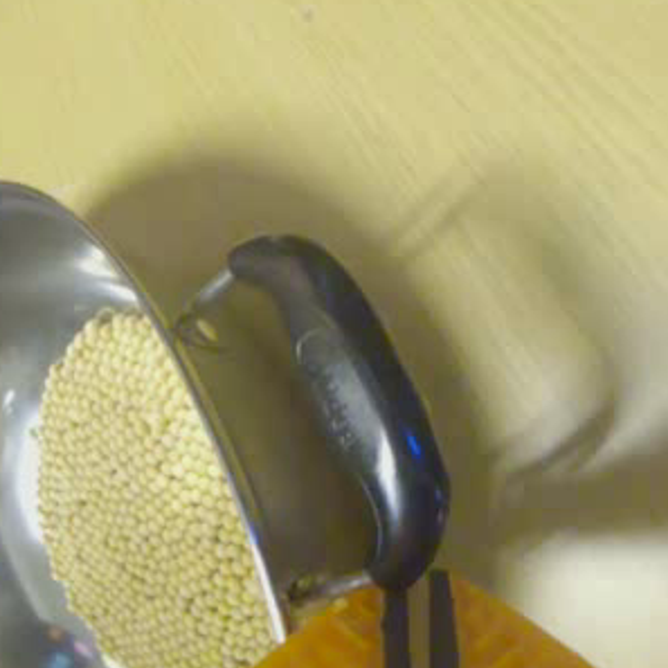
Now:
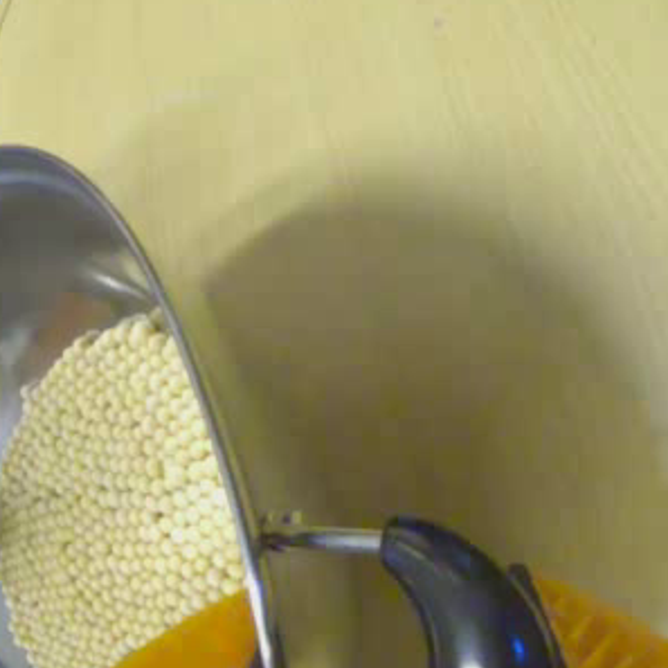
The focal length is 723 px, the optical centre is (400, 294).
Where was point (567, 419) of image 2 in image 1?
[657, 484]
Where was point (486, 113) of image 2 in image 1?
[411, 106]
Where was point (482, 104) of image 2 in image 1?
[401, 96]
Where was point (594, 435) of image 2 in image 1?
out of view
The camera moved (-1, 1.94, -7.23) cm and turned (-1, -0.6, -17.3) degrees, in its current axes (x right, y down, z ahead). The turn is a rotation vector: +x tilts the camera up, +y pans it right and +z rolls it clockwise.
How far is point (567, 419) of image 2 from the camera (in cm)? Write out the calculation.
Same point in image 1: (657, 484)
Lens distortion: too large to triangulate
Depth by eye ≈ 24.0 cm
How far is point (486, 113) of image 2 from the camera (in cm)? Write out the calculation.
Same point in image 1: (411, 106)
Lens distortion: too large to triangulate
Depth by eye ≈ 28.4 cm
